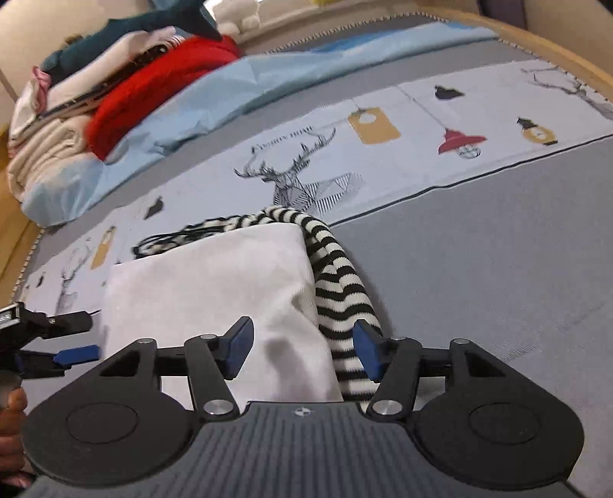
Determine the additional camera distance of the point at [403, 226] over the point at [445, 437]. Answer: 24.1 cm
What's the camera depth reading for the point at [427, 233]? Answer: 27.0 cm
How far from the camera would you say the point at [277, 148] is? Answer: 47.7 cm
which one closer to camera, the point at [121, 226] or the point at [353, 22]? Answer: The point at [121, 226]
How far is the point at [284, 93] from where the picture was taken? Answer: 62.3 cm
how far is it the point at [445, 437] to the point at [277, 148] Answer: 49.6 cm
